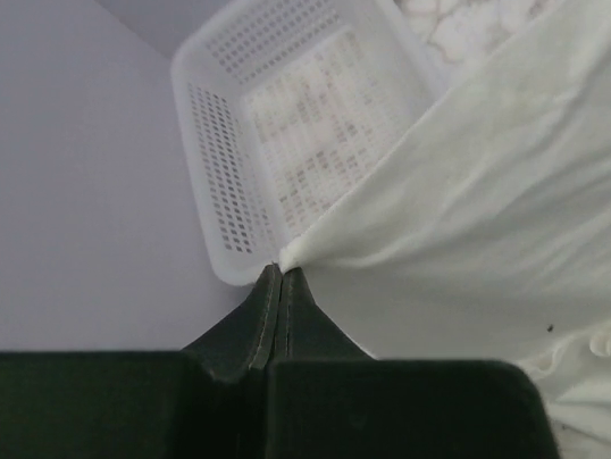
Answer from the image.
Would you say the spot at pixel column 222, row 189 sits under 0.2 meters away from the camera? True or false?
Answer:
false
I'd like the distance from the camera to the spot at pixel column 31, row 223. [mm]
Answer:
339 millimeters
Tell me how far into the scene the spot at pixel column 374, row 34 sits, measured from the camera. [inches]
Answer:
19.5 inches
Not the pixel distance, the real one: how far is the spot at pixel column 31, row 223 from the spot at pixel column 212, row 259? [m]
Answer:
0.158 meters
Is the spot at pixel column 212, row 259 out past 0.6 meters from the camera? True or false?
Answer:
false
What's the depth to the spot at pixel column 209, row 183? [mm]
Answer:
489 millimeters
